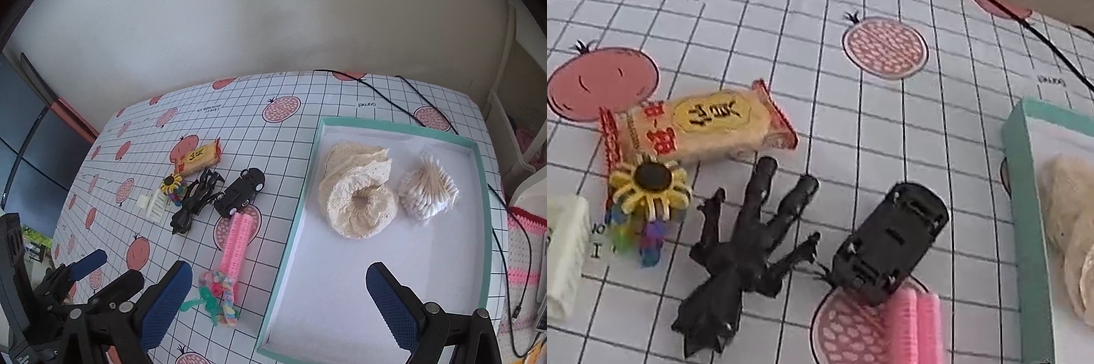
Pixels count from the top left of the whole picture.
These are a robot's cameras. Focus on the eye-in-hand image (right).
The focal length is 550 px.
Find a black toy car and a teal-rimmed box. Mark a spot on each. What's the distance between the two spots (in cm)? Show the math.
Black toy car: pixel (891, 243), depth: about 26.0 cm
Teal-rimmed box: pixel (1030, 225), depth: about 28.9 cm
Difference across the image: about 8.9 cm
Depth difference = 28.9 - 26.0 = 2.9 cm
Distance = sqrt(difference across the image^2 + depth difference^2) = sqrt(8.9^2 + 2.9^2) = 9.4 cm
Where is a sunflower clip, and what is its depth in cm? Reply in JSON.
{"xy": [651, 193], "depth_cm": 23.8}
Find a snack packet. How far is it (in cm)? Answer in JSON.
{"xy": [699, 136], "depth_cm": 27.7}
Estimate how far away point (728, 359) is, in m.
0.244
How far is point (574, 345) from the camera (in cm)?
23.4
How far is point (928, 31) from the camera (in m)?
0.403
